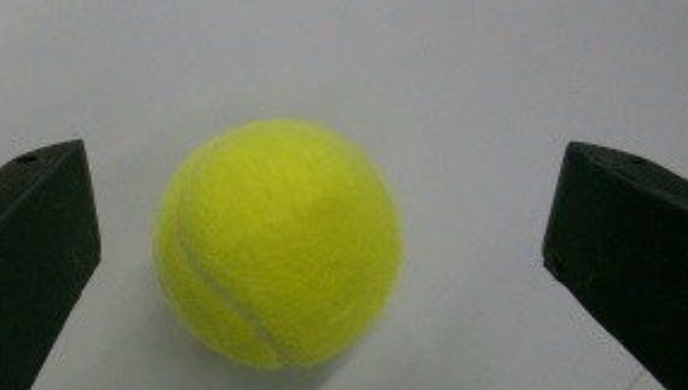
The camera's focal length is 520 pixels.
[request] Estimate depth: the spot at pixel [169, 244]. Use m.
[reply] I'd say 0.122 meters.
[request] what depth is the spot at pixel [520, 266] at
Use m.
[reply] It's roughly 0.201 meters from the lens.
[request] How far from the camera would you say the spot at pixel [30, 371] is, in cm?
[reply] Maybe 6.9 centimeters.
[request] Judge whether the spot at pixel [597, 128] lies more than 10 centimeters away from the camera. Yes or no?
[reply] yes
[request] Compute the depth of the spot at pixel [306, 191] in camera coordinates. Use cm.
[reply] The spot at pixel [306, 191] sits about 11.8 centimeters away.
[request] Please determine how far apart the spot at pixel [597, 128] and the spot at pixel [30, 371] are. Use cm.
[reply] I'd say 23.5 centimeters.
